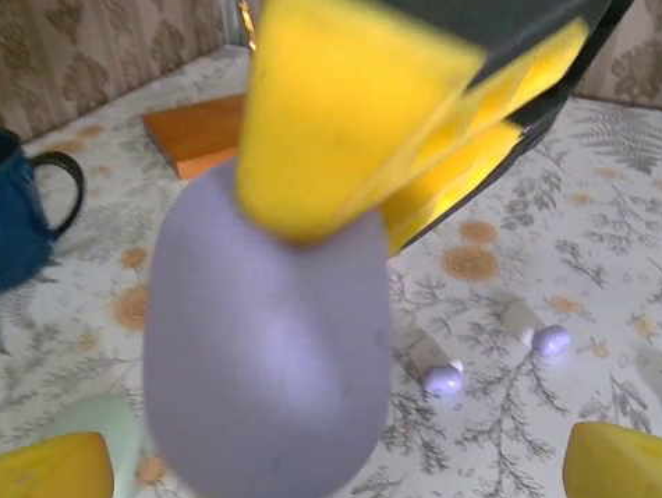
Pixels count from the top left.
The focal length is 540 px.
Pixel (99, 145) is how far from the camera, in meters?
0.536
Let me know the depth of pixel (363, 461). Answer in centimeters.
8.2
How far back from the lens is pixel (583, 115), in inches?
22.9
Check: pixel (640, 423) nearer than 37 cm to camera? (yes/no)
Yes.
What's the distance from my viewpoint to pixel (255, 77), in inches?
3.2
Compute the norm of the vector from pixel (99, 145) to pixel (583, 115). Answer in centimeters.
50.3
